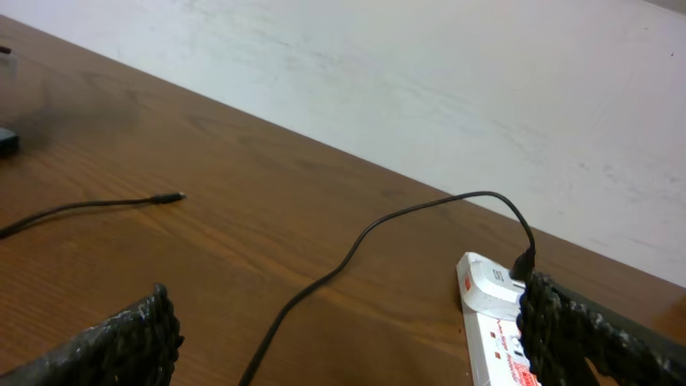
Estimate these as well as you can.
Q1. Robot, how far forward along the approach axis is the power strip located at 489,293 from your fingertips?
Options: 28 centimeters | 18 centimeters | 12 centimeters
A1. 18 centimeters

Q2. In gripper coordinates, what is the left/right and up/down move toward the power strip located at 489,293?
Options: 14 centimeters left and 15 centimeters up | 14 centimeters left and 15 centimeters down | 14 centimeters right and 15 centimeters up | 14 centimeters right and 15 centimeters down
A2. 14 centimeters right and 15 centimeters down

